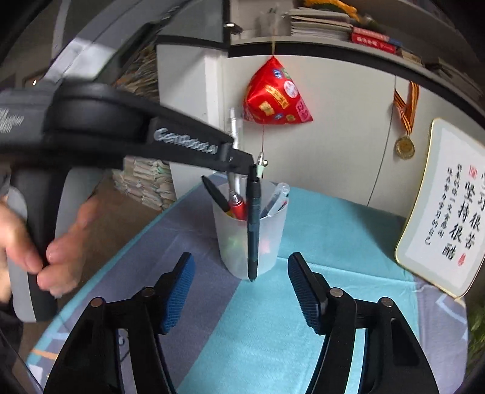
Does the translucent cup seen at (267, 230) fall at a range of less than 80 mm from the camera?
No.
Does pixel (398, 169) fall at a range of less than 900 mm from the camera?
Yes.
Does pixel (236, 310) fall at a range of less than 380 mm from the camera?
Yes.
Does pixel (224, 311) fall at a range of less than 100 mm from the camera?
No.
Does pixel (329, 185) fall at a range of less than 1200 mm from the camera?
Yes.
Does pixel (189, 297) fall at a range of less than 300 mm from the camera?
Yes.
